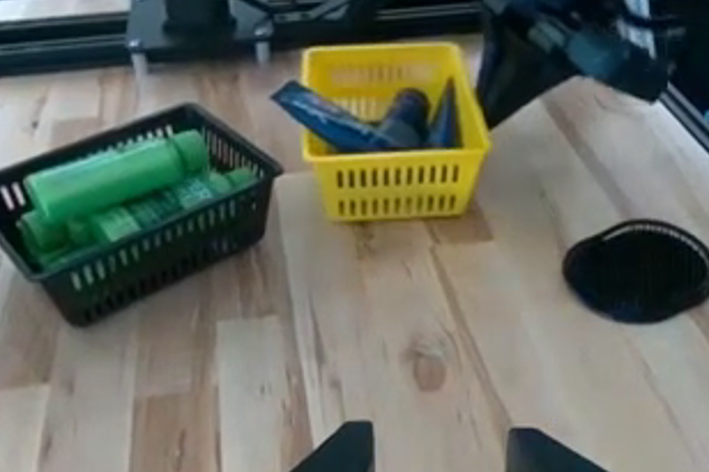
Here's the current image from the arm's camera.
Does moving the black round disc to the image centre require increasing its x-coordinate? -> No
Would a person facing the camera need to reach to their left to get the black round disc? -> Yes
